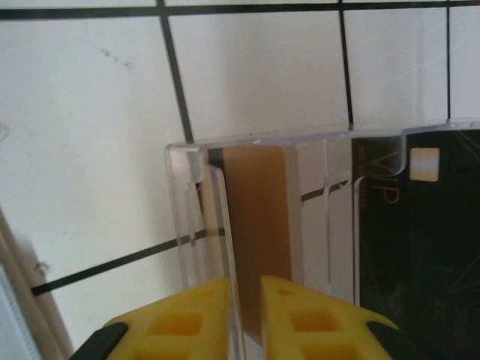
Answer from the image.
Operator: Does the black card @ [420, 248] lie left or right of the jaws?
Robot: Going by the photo, right.
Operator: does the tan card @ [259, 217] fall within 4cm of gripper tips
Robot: Yes.
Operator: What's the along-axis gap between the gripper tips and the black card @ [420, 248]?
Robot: The black card @ [420, 248] is 1.3cm ahead.
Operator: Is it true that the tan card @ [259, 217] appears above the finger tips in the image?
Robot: Yes.
